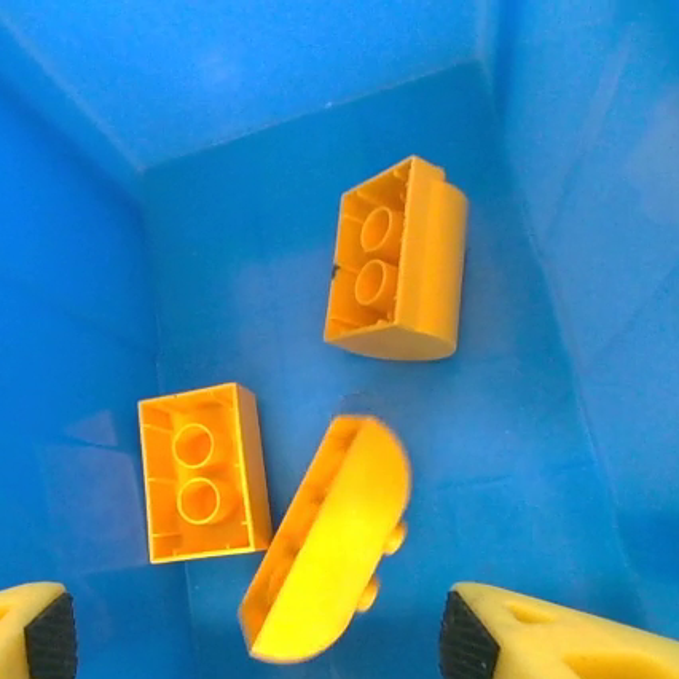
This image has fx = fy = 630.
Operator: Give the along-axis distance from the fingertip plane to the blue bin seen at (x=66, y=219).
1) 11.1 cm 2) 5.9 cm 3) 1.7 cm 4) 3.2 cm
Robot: 1
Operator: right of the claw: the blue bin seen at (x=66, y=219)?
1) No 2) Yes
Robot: 1
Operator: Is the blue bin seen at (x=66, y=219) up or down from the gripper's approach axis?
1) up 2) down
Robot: 1
